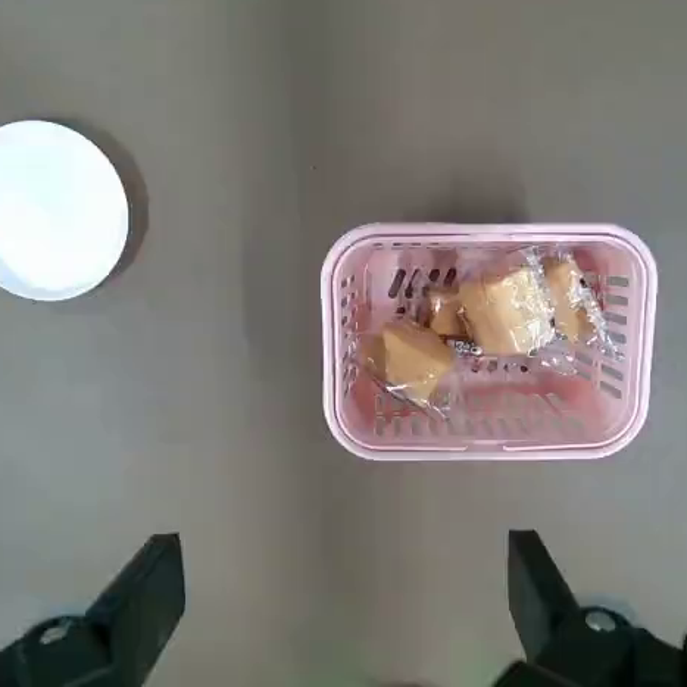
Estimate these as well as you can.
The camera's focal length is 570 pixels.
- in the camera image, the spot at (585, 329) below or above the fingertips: above
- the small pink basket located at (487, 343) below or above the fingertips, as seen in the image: above
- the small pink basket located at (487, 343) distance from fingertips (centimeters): 40.9
